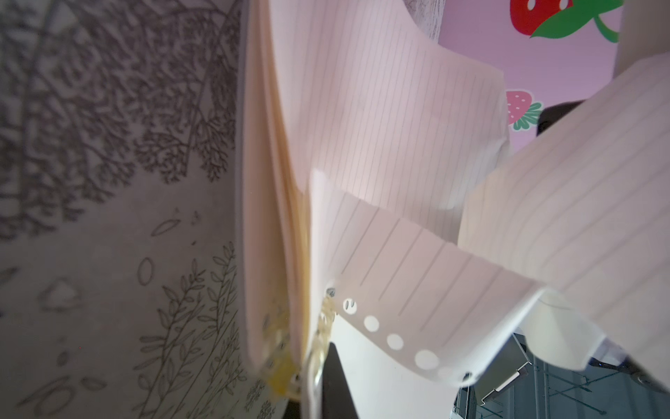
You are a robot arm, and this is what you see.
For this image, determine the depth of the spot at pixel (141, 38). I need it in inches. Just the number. 1.9
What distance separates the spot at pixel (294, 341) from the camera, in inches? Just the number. 3.0
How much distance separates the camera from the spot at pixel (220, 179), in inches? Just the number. 2.9
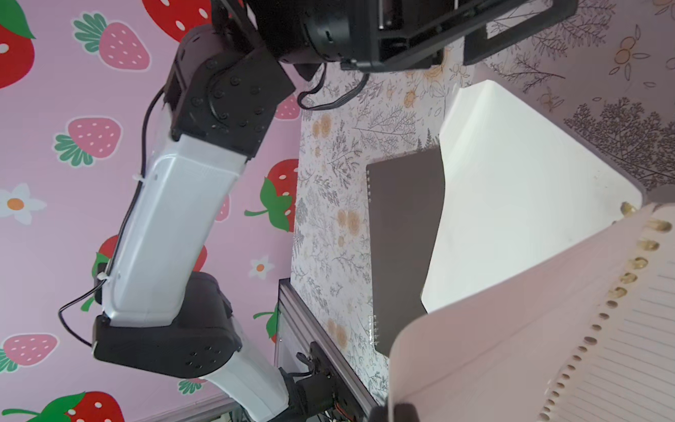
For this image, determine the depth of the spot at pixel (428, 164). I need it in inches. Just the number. 15.8
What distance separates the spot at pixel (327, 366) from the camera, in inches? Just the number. 26.0
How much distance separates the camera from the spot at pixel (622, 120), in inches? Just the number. 8.7
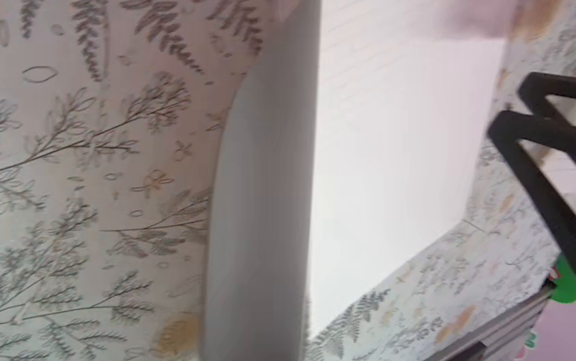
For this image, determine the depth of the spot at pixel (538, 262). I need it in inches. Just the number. 25.8
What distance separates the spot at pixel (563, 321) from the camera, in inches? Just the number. 31.0
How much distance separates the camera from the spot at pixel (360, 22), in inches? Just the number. 8.4
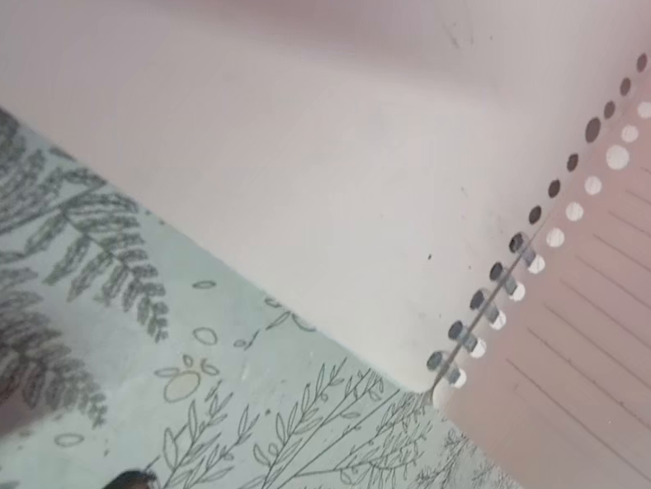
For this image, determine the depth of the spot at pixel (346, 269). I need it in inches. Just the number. 5.4
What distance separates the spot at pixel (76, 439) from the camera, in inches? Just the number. 4.7
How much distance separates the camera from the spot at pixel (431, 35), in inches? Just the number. 4.7
